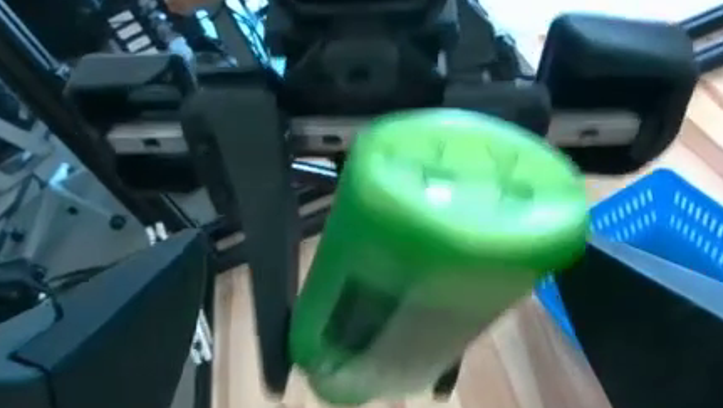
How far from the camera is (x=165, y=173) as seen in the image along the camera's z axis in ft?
0.60

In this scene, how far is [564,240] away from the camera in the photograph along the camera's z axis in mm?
79

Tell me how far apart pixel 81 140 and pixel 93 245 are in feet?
6.48

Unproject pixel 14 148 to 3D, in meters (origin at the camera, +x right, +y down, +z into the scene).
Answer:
(-1.393, -0.221, 2.117)

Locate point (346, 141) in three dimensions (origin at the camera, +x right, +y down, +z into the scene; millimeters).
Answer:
(-5, -19, 168)

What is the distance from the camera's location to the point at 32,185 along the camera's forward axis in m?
2.62

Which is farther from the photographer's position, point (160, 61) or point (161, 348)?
point (160, 61)

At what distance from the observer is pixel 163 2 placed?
1.50 meters

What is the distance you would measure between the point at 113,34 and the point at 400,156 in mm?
1735

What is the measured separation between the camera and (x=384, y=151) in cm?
8.1

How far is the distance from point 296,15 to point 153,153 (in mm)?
66

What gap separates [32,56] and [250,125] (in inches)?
15.40

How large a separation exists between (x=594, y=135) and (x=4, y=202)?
3.11 meters

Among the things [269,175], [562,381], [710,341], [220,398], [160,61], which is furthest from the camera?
[220,398]

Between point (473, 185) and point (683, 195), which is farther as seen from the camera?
point (683, 195)

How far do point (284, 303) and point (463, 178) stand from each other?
0.06m

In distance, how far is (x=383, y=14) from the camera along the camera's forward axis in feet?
0.51

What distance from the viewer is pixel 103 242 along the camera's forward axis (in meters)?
2.24

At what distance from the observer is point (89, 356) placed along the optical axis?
6.6 cm

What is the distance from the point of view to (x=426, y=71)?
16.0 centimetres

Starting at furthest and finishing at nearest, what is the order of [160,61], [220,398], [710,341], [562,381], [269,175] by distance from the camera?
[220,398], [562,381], [160,61], [269,175], [710,341]

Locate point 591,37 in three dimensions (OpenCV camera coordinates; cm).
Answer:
(6.3, -4.6, 14.9)
